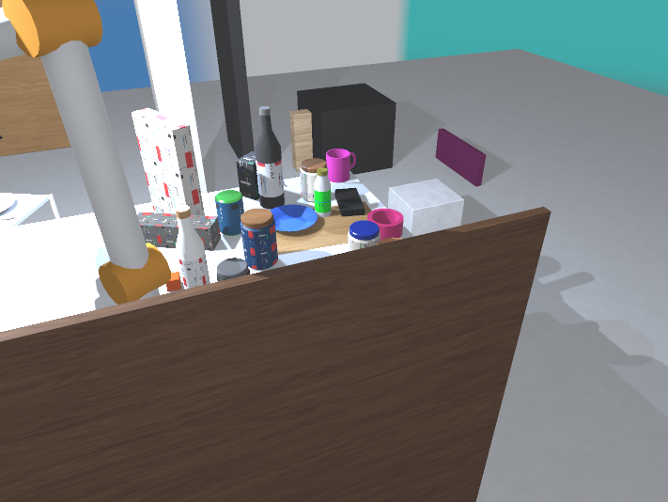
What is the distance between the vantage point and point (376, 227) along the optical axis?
125.8 cm

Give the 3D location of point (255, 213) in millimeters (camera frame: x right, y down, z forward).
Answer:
(-193, -91, 1242)

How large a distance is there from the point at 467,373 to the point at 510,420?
89.0cm

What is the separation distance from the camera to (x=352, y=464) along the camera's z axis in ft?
3.592

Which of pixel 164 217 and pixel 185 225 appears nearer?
pixel 185 225

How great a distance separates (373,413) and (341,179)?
2.847ft

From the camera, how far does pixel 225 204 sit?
4.450ft

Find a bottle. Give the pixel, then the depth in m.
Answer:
[322, 194], 1.453 m

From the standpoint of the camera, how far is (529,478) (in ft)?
5.363

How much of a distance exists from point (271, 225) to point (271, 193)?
303mm

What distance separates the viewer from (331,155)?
5.592ft

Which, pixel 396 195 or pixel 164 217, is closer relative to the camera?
pixel 164 217

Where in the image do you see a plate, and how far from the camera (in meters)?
(293, 217), 1.489 meters

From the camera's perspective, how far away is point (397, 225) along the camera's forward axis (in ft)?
4.492

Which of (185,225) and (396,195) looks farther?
(396,195)

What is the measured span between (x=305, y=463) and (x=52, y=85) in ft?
2.687

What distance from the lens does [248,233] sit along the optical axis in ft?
4.002

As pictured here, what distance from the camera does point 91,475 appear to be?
824mm

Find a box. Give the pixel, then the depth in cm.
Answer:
(168, 162), 133.8 cm

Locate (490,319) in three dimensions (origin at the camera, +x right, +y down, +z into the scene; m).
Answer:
(0.313, 0.136, 1.007)
